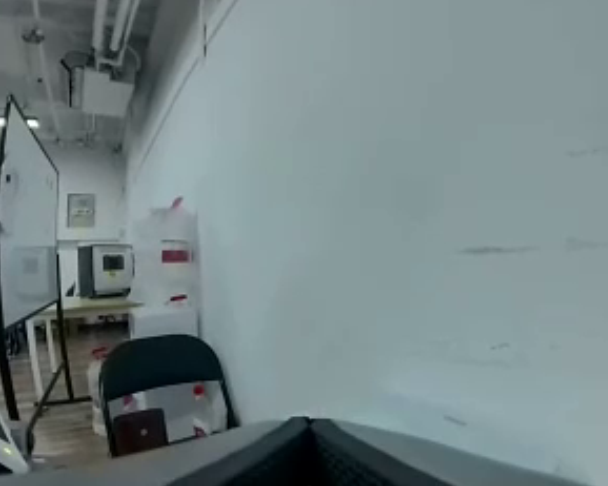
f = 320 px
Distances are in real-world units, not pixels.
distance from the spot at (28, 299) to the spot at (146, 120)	219.1cm
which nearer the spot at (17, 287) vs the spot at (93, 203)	The spot at (17, 287)
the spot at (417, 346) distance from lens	48.1cm
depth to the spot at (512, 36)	35.5cm
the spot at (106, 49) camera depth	215.0cm
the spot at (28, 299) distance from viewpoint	117.1cm
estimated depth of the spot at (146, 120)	282.1cm
